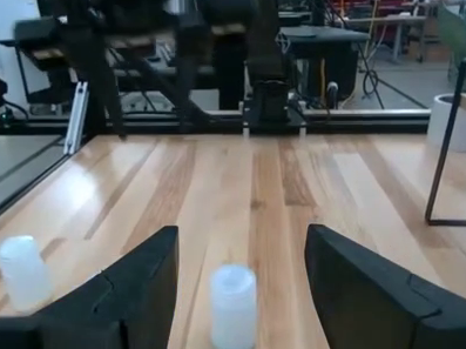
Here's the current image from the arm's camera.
### Compute the depth of the small bottle near [233, 280] in camera coordinates.
0.268 metres.

### Seen from my wrist camera, is the small bottle near [233, 280] above or below my line, and how far?
Down by 0.104 metres.

